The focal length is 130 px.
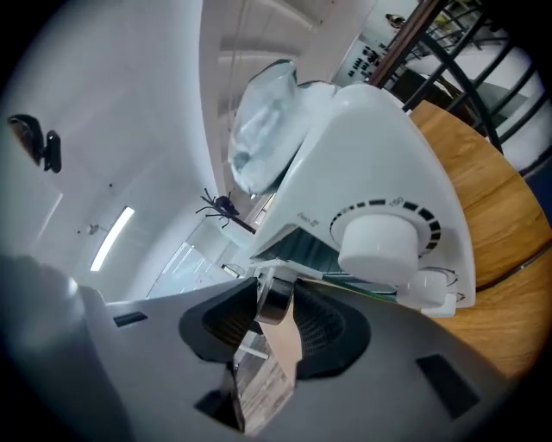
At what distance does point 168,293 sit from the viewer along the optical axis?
1.96 m

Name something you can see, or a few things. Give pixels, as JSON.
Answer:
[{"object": "big white dial", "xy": [379, 247]}, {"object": "smaller knob", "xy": [431, 284]}]

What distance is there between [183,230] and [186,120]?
2162mm

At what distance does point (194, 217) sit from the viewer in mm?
2613

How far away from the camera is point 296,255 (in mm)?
396

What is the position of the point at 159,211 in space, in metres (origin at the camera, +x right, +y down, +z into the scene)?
(-2.548, -0.144, 2.286)

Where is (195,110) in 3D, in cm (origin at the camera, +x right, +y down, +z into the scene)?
(-78.3, -105.6, 92.7)

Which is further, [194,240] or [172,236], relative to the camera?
[194,240]

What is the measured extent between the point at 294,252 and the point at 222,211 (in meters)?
0.98

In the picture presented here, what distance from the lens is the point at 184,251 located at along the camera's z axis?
2.36m

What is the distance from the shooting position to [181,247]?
7.767 ft

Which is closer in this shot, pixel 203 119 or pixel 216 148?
pixel 203 119

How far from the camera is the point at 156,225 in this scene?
88.62 inches

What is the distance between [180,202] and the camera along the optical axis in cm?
257.1

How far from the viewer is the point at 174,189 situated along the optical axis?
2.50m

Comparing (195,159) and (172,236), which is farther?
(172,236)

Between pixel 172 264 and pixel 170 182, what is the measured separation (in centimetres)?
178.1

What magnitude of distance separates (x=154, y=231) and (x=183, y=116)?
7.968ft
